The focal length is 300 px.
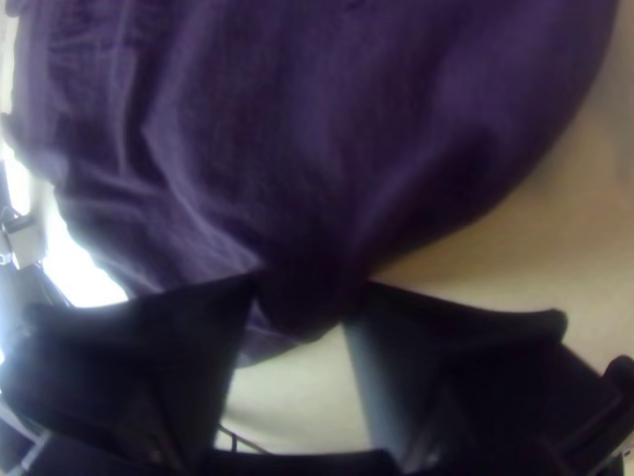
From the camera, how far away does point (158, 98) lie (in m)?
0.103

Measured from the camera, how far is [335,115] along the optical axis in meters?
0.078

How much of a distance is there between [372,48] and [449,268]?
2.83 inches

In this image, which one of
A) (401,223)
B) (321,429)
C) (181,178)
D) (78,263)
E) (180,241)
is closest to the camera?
(401,223)

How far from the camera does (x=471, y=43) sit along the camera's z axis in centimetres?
5.7

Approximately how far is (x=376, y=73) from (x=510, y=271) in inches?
2.99

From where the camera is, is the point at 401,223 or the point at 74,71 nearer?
the point at 401,223

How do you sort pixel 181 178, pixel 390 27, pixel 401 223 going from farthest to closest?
pixel 181 178 > pixel 401 223 > pixel 390 27

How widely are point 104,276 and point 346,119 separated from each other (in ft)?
0.779

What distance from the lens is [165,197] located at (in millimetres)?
125

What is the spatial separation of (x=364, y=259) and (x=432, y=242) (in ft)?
0.074

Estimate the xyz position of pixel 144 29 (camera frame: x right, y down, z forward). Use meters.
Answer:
(-0.076, -0.090, 0.094)

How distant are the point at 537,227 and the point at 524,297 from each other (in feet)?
0.086

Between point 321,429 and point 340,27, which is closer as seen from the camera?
point 340,27

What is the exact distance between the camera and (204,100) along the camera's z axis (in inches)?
3.62

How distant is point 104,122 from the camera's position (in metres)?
0.126

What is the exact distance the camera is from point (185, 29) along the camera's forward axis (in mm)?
85

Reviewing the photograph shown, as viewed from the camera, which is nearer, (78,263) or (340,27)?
(340,27)

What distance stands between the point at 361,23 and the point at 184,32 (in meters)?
0.069

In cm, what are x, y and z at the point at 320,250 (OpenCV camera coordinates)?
(0.1, 0.4, 9.8)

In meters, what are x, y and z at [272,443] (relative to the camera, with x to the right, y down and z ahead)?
(-0.033, 0.172, 0.207)

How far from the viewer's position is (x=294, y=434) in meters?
0.183

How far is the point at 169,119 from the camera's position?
0.336ft
